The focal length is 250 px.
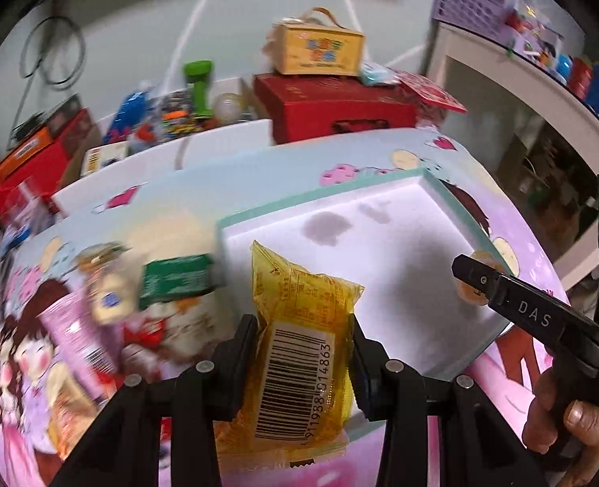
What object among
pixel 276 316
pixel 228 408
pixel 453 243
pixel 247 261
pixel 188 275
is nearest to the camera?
pixel 228 408

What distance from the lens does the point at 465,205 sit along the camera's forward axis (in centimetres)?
30.7

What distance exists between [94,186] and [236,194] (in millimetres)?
255

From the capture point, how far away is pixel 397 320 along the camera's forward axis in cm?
21.2

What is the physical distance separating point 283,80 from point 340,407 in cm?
59.4

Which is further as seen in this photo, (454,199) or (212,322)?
(454,199)

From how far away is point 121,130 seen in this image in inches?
16.02

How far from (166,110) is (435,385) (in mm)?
627

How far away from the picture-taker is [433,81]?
1.871ft

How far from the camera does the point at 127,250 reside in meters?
0.243

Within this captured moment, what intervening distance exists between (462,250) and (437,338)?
13.0cm

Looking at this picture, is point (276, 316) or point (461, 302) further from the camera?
point (461, 302)

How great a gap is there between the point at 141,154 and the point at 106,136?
11.65 inches

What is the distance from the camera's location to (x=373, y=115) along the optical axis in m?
0.454

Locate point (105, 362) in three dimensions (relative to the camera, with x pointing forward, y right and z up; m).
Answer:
(0.142, -0.167, -0.098)

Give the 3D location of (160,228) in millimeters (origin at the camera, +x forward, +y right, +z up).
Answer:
(265, -169, 20)

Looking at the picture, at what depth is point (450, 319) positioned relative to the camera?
0.692 feet

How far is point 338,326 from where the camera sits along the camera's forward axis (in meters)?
0.099

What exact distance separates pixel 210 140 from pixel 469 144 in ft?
4.239

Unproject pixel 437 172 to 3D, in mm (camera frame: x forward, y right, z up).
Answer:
(348, 227, 121)

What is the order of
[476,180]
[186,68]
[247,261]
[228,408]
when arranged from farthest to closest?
[186,68] → [476,180] → [247,261] → [228,408]

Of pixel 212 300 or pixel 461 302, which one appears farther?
pixel 461 302

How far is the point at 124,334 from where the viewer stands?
0.517 ft
